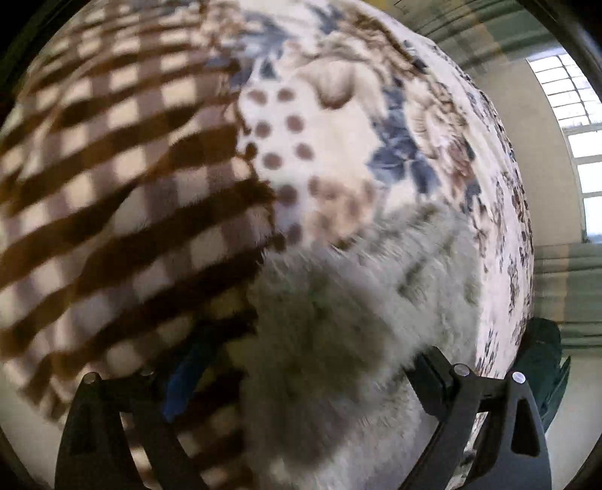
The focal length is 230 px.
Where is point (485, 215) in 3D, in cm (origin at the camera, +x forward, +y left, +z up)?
(29.1, -30.3, 6.5)

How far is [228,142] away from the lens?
0.094 metres

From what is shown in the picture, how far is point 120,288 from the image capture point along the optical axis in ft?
0.225

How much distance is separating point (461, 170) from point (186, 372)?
0.345 m

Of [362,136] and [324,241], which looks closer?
[324,241]

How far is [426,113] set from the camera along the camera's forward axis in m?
0.212

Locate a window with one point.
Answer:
[579,132]

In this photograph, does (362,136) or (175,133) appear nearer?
(175,133)

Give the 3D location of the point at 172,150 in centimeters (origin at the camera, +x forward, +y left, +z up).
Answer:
(8.0, 5.6, 4.4)

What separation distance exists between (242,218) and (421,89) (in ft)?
0.997

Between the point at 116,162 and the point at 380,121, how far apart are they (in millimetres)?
183

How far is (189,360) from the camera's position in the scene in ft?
0.231

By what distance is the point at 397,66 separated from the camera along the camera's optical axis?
0.199m

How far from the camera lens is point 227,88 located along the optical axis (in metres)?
0.093

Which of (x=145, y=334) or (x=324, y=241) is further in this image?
(x=324, y=241)

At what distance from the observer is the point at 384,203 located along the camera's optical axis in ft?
0.491

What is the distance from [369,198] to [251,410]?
14.0 centimetres

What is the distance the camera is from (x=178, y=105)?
8.1 centimetres
